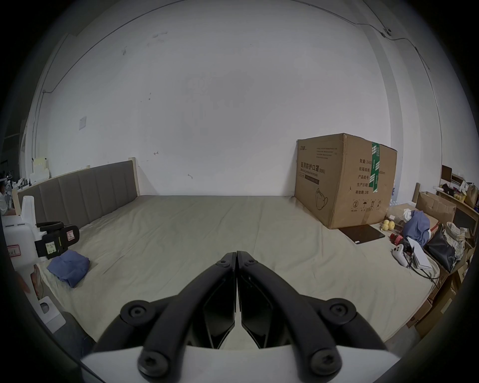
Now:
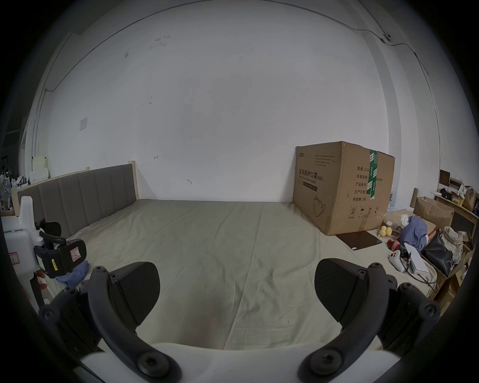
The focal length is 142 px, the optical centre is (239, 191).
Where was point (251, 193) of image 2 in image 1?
[252, 187]
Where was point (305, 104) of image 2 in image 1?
[306, 97]
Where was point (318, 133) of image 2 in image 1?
[319, 126]
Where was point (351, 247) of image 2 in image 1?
[354, 241]
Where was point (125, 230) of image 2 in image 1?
[126, 226]
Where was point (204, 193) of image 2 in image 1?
[205, 188]
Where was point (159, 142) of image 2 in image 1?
[158, 137]
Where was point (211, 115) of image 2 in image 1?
[211, 110]
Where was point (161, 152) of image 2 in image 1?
[161, 147]
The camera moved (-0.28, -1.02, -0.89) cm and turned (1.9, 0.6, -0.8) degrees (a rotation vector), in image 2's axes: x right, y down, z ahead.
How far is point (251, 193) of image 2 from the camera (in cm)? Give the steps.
Same point in image 1: (252, 187)
Lens distortion: small
With the camera's turn undone = (252, 187) rotated by (-1.9, -0.6, 0.8) degrees = (251, 192)
Parallax in y = 192 - 193 = -1 px, too small to triangulate
Depth by eye ~ 121.5 cm
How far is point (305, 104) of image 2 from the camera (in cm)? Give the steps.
Same point in image 1: (306, 97)
Lens distortion: too large to triangulate
Depth by eye ~ 100.8 cm
